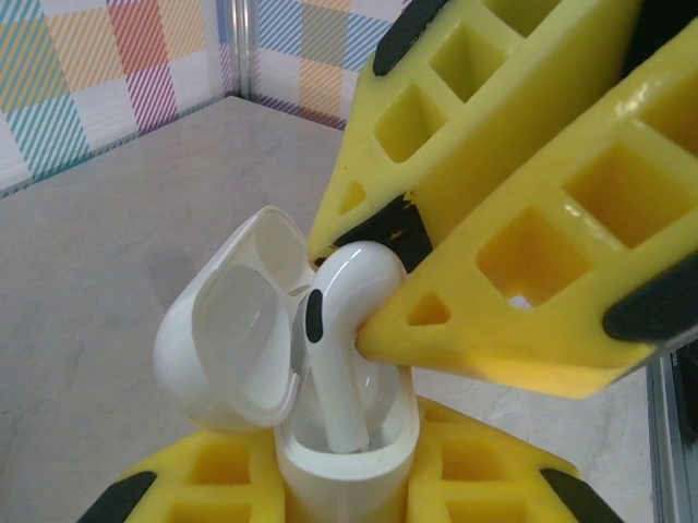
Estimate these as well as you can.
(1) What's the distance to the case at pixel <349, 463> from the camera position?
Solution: 5.4cm
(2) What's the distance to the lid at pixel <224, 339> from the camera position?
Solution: 5.8cm
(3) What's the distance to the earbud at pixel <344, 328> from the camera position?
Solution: 6.1cm
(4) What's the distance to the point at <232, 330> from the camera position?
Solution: 6.1cm
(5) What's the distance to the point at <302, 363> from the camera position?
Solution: 6.9cm
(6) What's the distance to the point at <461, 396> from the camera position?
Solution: 36.2cm
